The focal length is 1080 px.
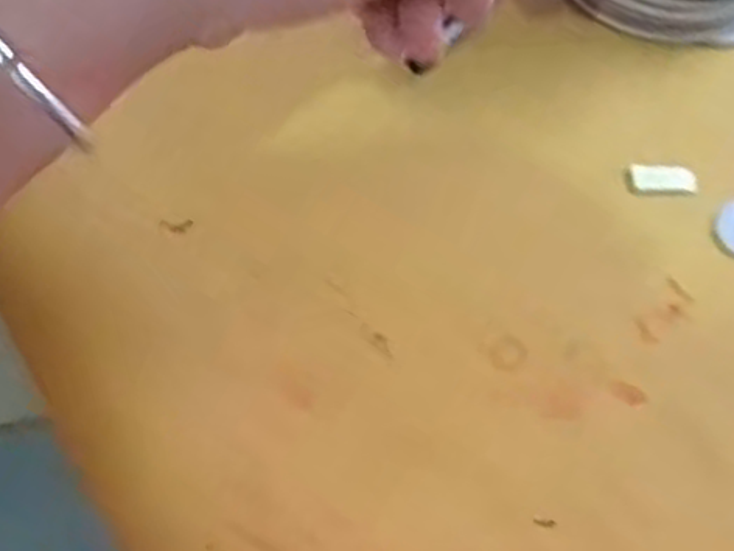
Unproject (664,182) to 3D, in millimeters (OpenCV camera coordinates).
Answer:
(133, -41, 479)

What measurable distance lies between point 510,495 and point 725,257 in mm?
141

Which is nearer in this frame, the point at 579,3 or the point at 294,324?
the point at 294,324

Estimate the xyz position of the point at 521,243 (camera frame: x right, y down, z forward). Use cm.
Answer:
(6.7, -1.4, 46.9)

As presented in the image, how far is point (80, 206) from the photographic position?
463 millimetres

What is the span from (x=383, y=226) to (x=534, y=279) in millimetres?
70

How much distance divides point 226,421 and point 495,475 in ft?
0.365

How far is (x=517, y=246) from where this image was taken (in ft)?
1.539

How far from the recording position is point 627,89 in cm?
50.5

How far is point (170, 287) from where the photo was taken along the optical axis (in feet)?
1.513

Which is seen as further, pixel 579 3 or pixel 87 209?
pixel 579 3

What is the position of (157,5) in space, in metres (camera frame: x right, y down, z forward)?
(-0.064, -0.082, 0.325)

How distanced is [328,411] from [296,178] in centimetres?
10.9

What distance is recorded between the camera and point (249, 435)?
1.442 feet

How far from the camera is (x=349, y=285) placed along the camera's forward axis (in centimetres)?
46.5

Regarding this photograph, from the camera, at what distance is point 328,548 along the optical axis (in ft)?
1.373

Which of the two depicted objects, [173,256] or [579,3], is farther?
[579,3]

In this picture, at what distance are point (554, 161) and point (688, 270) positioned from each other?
0.251 ft

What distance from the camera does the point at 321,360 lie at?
0.452 meters

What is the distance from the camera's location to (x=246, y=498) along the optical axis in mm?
429

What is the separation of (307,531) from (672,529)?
143mm
